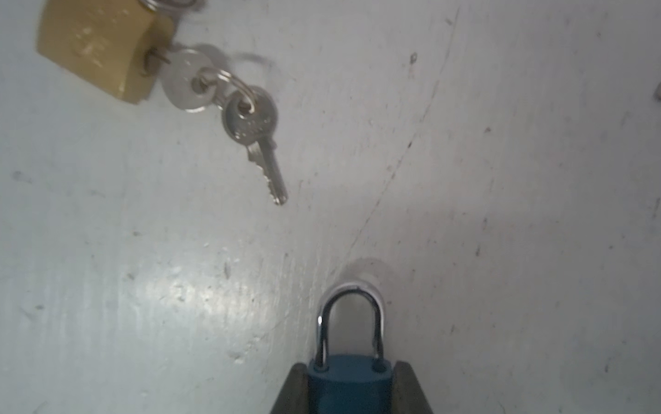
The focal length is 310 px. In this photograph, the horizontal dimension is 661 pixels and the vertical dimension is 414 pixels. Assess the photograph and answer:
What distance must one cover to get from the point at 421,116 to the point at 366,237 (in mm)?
37

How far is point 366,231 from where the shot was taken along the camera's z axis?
0.303 feet

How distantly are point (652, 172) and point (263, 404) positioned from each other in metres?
0.138

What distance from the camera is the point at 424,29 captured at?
0.086 metres

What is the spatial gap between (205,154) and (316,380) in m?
0.067

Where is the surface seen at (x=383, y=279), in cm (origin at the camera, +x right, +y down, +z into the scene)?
(1.7, 2.1, 9.4)

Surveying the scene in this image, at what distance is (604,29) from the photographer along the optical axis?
8.3 centimetres

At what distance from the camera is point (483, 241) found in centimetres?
9.1

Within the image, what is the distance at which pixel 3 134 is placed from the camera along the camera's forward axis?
0.094m

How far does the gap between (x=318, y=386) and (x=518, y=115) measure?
0.090 meters

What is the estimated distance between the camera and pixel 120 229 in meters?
0.095

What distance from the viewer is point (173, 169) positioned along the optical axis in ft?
0.304

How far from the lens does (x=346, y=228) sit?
9.3 cm

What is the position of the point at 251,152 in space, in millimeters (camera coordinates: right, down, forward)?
(-22, -14, 90)

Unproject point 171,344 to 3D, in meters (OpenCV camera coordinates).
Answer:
(-0.050, 0.041, 0.099)

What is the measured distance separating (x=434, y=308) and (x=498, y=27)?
0.260 feet

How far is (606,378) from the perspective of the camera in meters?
0.094

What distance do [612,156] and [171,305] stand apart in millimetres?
140
